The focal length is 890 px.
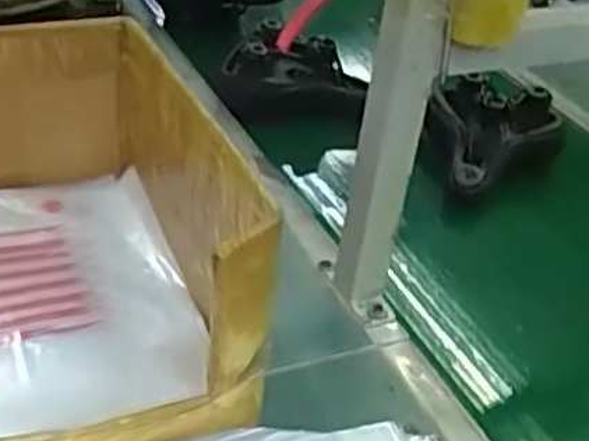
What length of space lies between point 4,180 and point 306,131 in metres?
0.43

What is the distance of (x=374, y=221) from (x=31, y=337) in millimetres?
348

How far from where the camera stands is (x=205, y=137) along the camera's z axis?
0.76 meters

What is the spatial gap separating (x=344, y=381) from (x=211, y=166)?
0.800 ft

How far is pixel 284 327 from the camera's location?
0.97 metres

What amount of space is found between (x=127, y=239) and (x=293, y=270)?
7.18 inches

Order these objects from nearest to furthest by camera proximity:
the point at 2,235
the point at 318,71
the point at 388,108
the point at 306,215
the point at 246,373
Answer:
the point at 246,373, the point at 388,108, the point at 2,235, the point at 306,215, the point at 318,71

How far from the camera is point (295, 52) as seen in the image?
1.21 metres

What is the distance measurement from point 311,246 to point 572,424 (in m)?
0.52

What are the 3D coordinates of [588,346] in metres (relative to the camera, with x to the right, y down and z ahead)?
(0.386, 0.166, 1.172)

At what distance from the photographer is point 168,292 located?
2.894 feet

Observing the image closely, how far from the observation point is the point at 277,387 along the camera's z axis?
841 mm

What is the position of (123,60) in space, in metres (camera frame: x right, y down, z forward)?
(-0.182, -0.170, 0.945)

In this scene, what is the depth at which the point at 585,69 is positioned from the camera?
1.34 m

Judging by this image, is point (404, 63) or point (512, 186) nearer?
point (404, 63)

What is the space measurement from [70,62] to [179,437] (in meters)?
0.41

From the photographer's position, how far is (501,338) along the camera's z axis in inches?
39.81

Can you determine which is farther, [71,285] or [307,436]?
[71,285]

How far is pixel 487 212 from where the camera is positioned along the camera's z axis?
1.11 metres

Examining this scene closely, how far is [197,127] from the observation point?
0.77 metres

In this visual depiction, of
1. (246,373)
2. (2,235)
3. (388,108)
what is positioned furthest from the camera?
(2,235)

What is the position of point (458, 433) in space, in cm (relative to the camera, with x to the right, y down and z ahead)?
(14.8, 19.2, 80.1)

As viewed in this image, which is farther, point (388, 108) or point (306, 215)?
point (306, 215)
